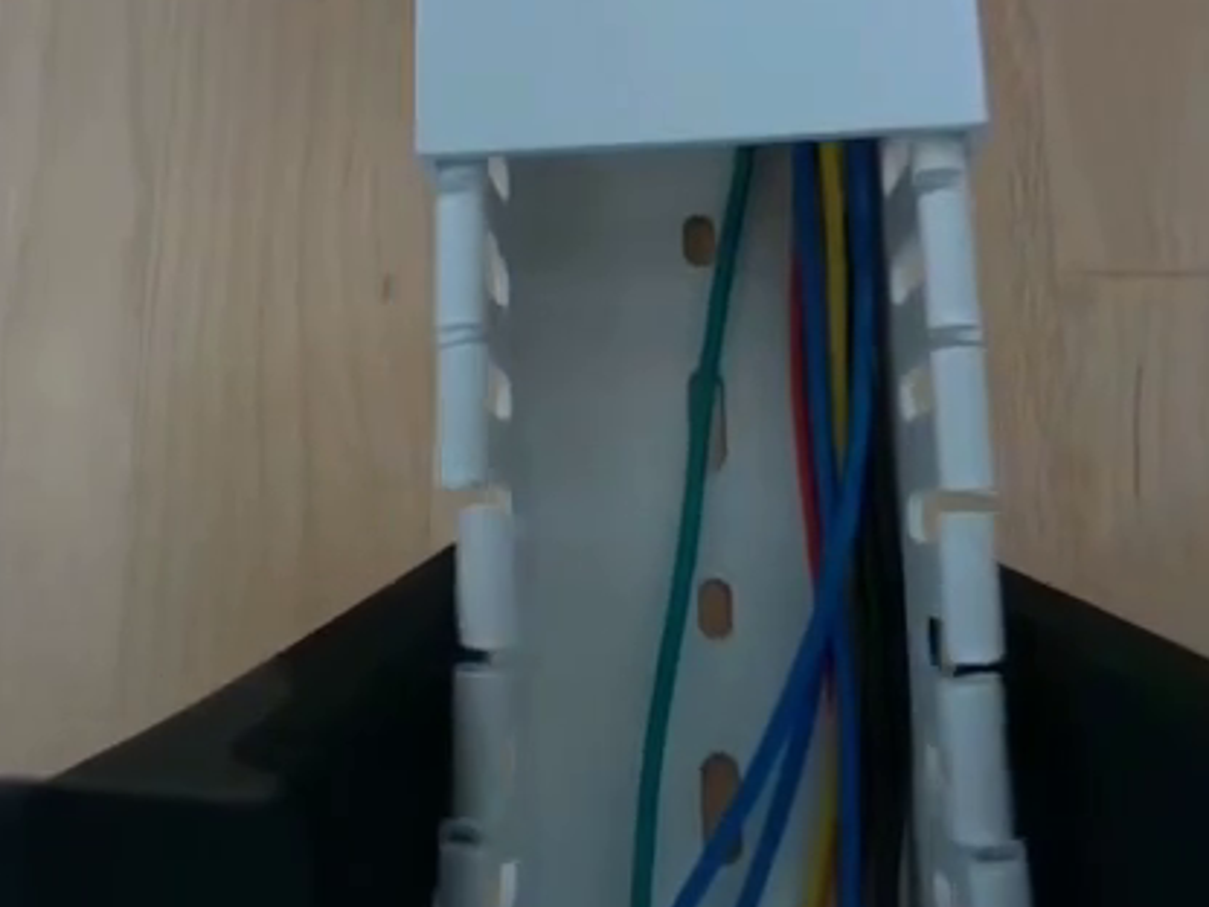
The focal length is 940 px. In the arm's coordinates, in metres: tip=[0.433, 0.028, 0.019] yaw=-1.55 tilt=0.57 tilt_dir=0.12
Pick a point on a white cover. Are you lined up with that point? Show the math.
White cover: pixel (698, 18)
Where the gripper would land: (721, 587)
Offset right in the image ≈ -0.001 m
Offset up in the image ≈ 0.048 m
Image right, in the arm's axes = (cos(yaw), sin(yaw)) = (cos(-1.55), sin(-1.55)) = (0.021, -1.000)
Image up, in the arm's axes = (-sin(yaw), cos(yaw)) = (1.000, 0.021)
Move = offset right * image right + offset up * image up = -0.001 * (0.021, -1.000) + 0.048 * (1.000, 0.021) = (0.048, 0.002) m
Goal = tip + move = (0.433, 0.028) + (0.048, 0.002) = (0.481, 0.030) m
Distance to move = sqrt(0.048^2 + 0.002^2) = 0.048 m
Lined up (within 0.02 m)? 0.048 >= 0.02, so no
